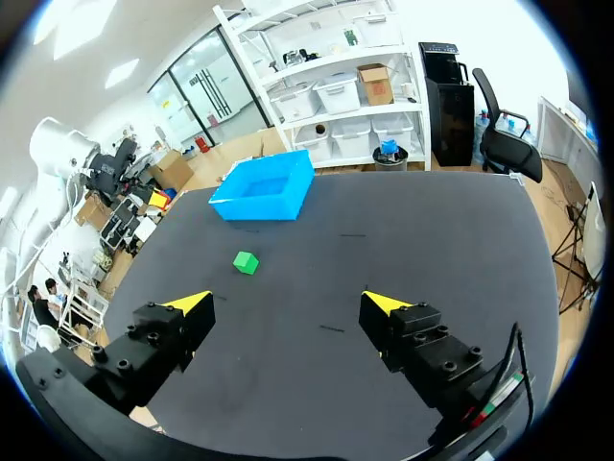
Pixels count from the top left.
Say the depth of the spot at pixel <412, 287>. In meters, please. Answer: 0.236 m
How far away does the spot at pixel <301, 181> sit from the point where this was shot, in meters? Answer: 0.433 m
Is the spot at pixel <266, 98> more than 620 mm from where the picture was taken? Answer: yep
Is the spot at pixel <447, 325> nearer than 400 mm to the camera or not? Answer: yep
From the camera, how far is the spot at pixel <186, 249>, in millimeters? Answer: 506 mm
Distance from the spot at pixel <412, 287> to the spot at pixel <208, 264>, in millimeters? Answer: 405 mm
